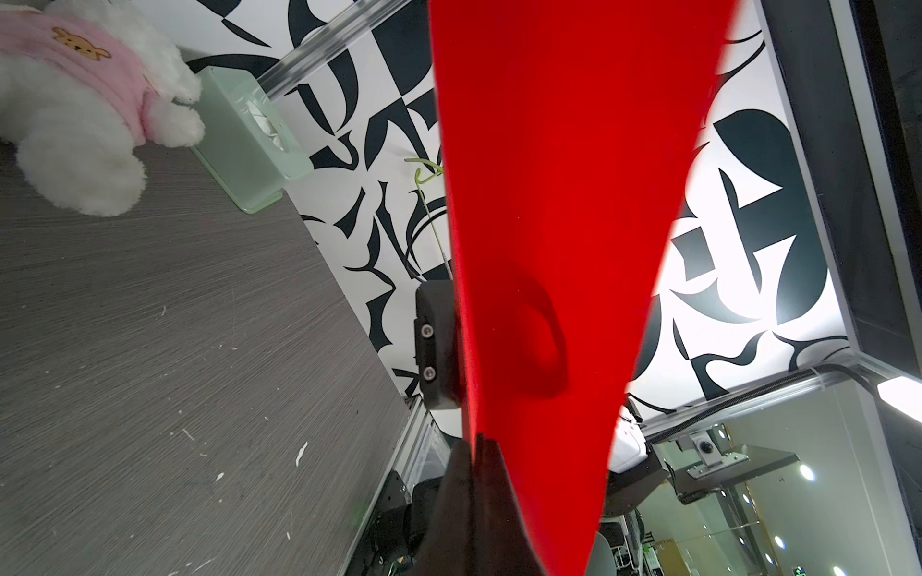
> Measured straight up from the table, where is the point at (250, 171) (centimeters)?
5.7 cm.
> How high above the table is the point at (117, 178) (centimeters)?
11.6 cm.
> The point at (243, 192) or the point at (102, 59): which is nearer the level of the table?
The point at (243, 192).
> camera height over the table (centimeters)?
41.8 cm.
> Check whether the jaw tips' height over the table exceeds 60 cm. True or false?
False.
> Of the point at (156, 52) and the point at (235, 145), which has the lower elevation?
The point at (235, 145).
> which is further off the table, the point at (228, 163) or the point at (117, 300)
The point at (228, 163).
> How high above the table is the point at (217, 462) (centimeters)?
0.0 cm.
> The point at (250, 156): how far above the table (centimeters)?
7.2 cm.
